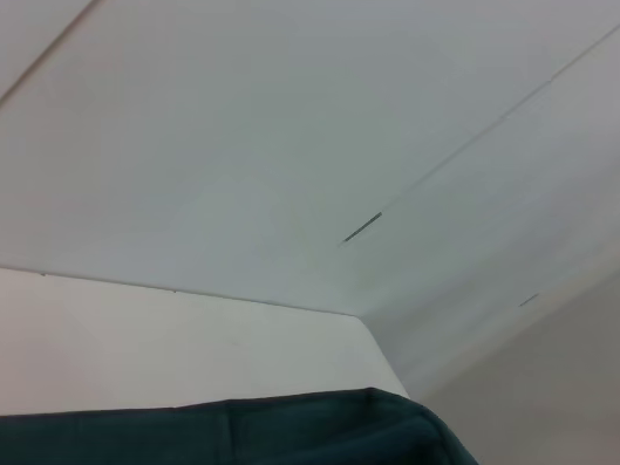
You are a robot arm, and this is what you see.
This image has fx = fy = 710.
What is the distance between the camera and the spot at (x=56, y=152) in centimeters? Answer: 37.5
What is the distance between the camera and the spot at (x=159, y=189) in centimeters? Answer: 44.6
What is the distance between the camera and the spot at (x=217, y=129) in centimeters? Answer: 42.5
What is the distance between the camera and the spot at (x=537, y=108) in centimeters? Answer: 62.5
